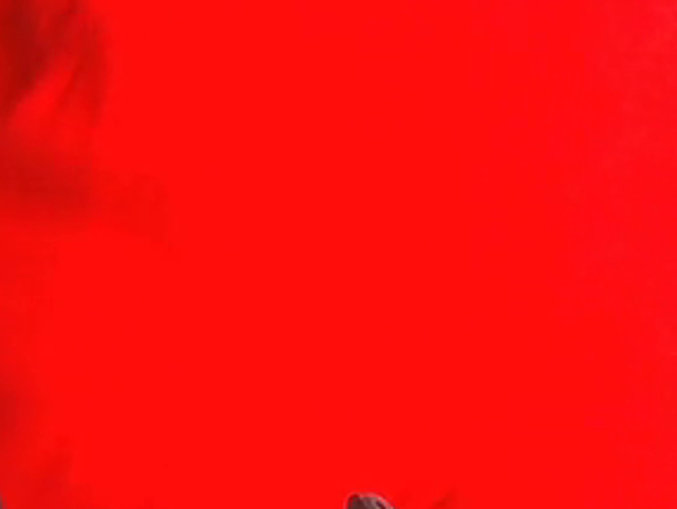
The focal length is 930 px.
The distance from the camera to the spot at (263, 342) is 26.9 cm.
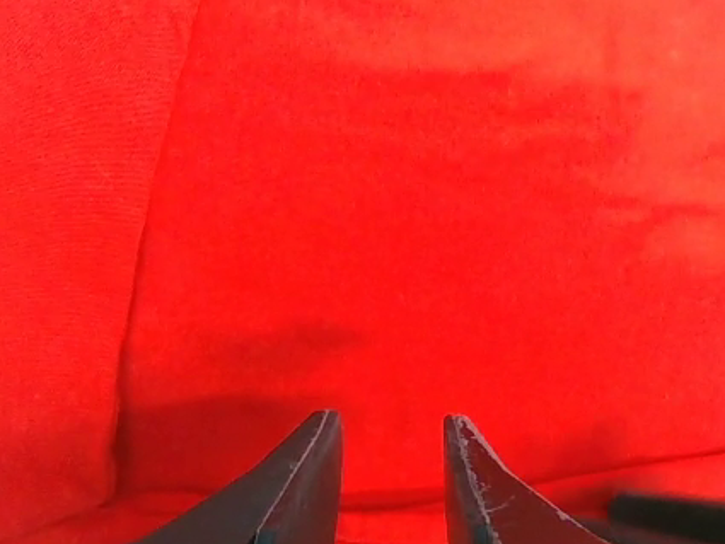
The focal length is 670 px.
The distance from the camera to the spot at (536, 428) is 22.3 cm.
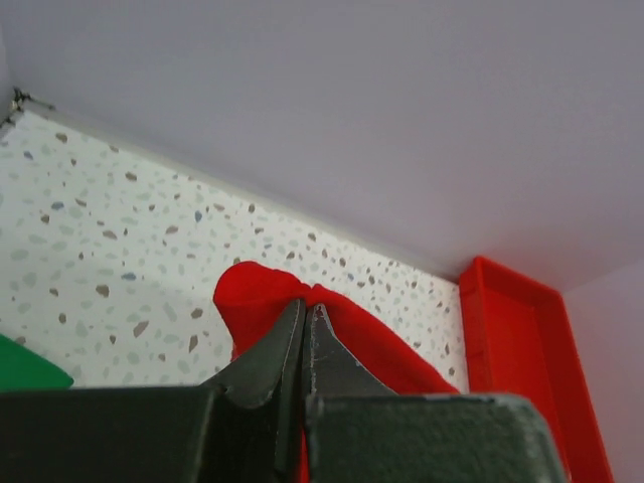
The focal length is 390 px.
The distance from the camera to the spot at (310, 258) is 74.0 cm.
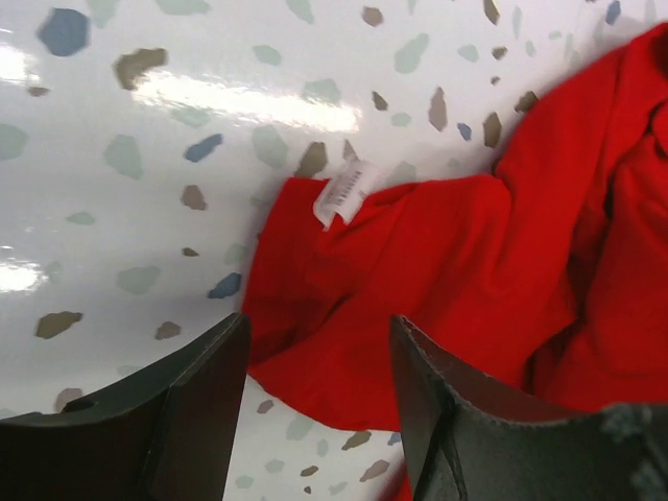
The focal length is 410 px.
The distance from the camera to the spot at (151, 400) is 7.3 cm.
